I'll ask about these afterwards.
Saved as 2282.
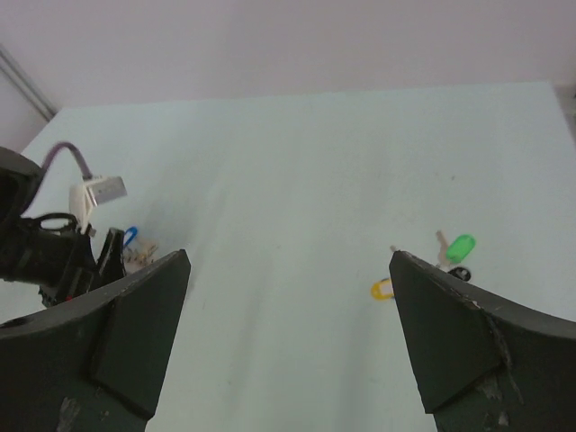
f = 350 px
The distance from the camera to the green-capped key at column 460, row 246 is 45 centimeters.
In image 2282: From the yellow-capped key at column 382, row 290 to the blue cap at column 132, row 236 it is 40 centimeters.
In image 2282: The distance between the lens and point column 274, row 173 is 60 centimeters.
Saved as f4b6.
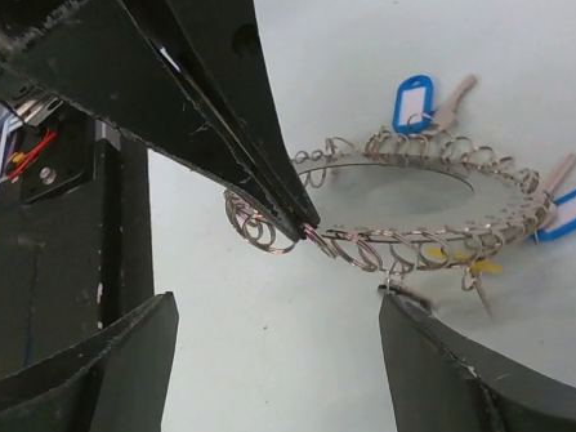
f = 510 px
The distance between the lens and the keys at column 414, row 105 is 32 centimeters.
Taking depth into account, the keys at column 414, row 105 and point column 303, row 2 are 16 centimeters apart.
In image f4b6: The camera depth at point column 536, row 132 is 28 centimeters.
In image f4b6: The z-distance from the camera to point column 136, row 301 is 33 centimeters.
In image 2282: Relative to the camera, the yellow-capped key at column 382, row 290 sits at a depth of 43 centimeters.
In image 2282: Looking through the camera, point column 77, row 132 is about 81 centimeters away.
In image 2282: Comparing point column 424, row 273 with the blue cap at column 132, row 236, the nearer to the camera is point column 424, row 273.
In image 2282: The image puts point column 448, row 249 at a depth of 45 centimeters.
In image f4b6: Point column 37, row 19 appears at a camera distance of 8 centimeters.
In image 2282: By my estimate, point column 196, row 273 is 50 centimeters from the camera.
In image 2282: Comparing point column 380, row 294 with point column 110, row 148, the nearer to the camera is point column 380, row 294.
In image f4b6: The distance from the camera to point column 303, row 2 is 42 centimeters.
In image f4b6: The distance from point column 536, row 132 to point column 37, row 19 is 26 centimeters.
